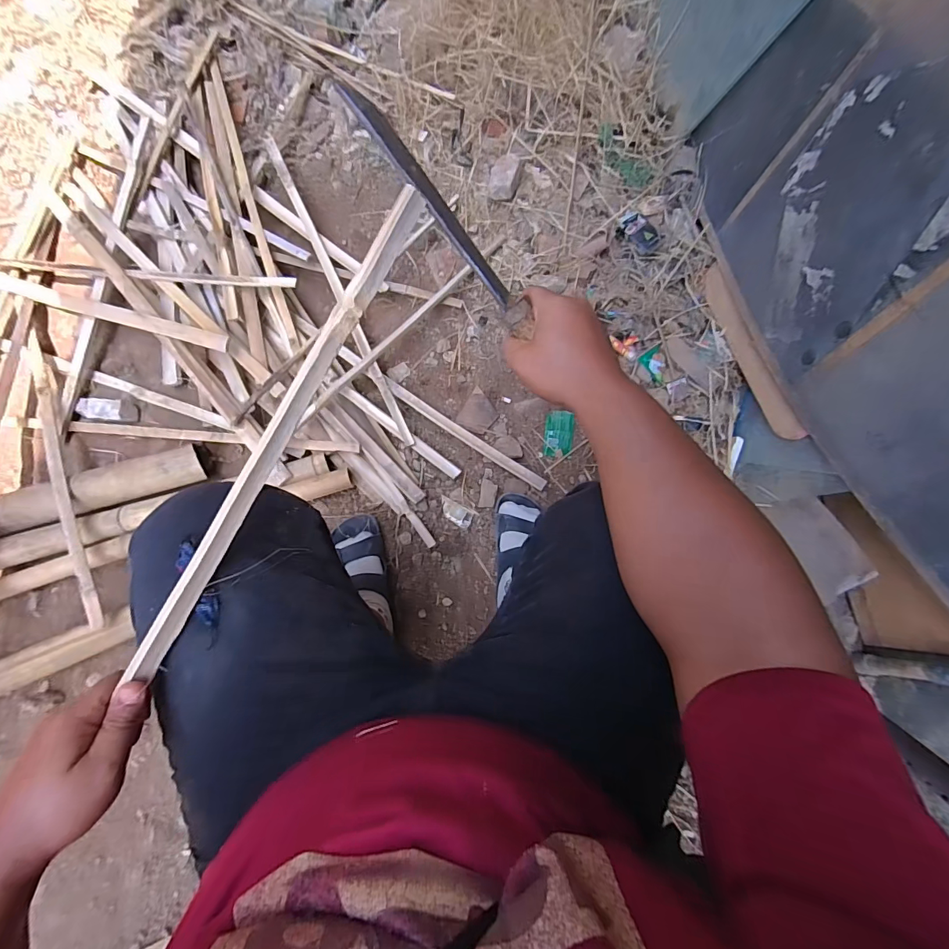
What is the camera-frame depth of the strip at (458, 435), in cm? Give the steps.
Opposite edges: (389, 387), (544, 487)
Physical size parallel to the image plane: about 35.1 cm
Apparent size = sqrt((544 - 389)^2 + (487 - 387)^2) = 184 px
Focal length: about 430 px
Distance from the camera = focal length * physical size / apparent size = 430 * 35.1 / 184 = 82.0 cm
